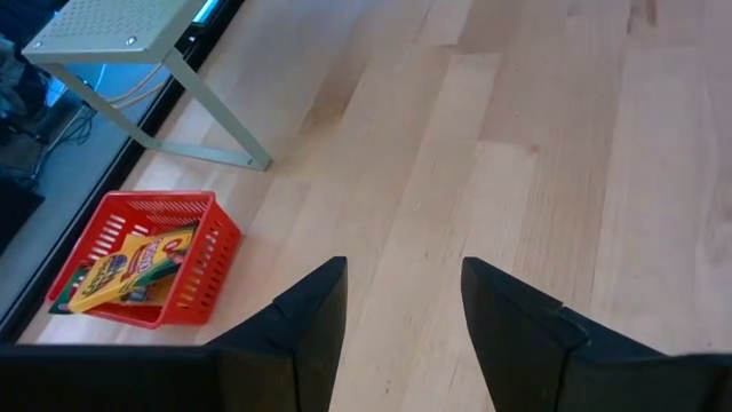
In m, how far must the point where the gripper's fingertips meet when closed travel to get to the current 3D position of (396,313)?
0.165

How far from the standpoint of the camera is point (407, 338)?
0.254 m

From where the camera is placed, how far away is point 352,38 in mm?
441

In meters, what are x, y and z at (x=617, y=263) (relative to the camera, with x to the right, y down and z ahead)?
(0.154, 0.034, 0.228)

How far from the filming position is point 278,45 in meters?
0.496

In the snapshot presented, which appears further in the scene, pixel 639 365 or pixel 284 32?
pixel 284 32

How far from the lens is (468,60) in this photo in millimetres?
355

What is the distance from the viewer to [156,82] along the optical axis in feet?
1.803

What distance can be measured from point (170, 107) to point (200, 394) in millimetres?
577

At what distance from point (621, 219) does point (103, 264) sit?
1.364ft

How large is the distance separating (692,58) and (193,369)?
14.59 inches

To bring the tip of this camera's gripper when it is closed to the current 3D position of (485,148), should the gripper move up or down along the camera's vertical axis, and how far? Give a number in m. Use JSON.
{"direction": "up", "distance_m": 0.069}

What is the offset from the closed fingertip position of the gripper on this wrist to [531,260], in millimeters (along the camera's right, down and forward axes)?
(98, 15, 138)

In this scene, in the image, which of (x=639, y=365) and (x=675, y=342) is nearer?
(x=639, y=365)

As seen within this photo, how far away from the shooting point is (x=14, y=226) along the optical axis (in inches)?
85.40

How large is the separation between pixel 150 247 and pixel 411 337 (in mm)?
247

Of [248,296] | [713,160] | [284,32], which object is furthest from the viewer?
[284,32]

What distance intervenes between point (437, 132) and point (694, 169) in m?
0.181

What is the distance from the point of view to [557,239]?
248 millimetres

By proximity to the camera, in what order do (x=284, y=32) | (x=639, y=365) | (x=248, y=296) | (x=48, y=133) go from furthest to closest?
(x=48, y=133), (x=284, y=32), (x=248, y=296), (x=639, y=365)

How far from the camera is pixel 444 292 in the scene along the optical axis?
0.259m

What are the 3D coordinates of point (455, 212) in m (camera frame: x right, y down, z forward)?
(0.066, 0.002, 0.285)

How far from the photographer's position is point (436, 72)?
0.363 m

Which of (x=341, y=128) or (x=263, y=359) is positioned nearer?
(x=263, y=359)

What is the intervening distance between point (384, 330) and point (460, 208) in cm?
10.7

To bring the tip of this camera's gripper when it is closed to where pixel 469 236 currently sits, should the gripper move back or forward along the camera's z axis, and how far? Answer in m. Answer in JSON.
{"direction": "forward", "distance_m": 0.162}

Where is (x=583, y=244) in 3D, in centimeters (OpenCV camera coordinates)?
(14.0, 2.3, 24.0)
